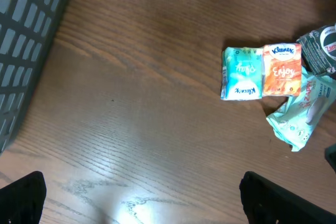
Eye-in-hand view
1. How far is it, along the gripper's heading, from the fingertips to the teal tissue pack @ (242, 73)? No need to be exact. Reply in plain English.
The remaining forward travel before the fingers are even with the teal tissue pack @ (242, 73) is 21 centimeters.
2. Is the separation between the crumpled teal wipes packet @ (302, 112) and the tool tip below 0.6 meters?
yes
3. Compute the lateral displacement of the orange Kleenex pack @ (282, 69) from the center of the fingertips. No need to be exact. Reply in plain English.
Measured left/right from the fingertips, the orange Kleenex pack @ (282, 69) sits 20 centimeters right.
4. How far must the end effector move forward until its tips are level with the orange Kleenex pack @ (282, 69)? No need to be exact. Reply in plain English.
The axial distance from the jaws to the orange Kleenex pack @ (282, 69) is 21 centimeters.
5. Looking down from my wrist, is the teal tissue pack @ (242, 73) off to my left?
no
